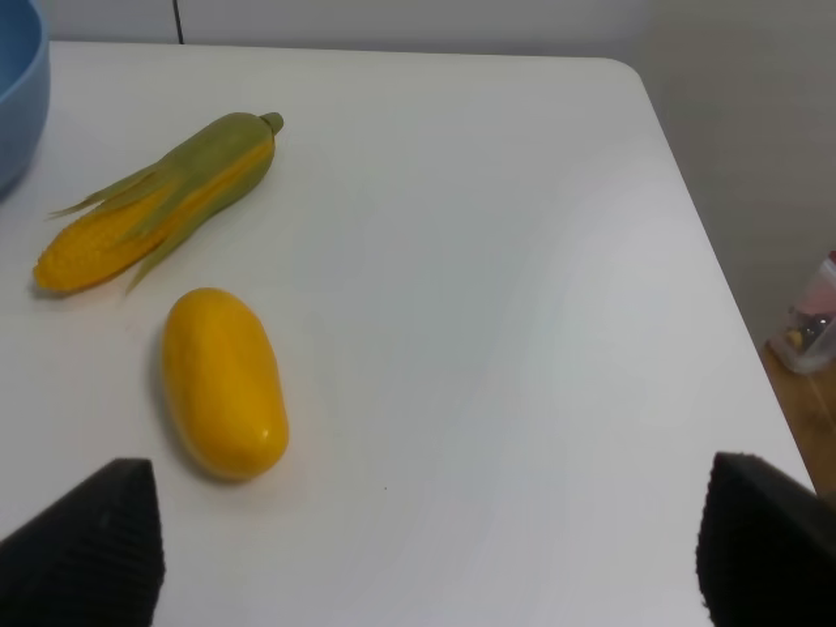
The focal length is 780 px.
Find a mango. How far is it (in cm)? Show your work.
Location: (224, 383)
Edge pixels: (163, 396), (279, 374)
Span in the image = √((279 - 163)² + (396 - 374)²) = 118 px
Physical span ≈ 5.9 cm
Distance from the camera = focal length × physical span / span in the image = 780 × 5.9 / 118 = 39.0 cm
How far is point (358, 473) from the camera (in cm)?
39.3
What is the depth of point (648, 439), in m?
0.417
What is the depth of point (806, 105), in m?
0.663
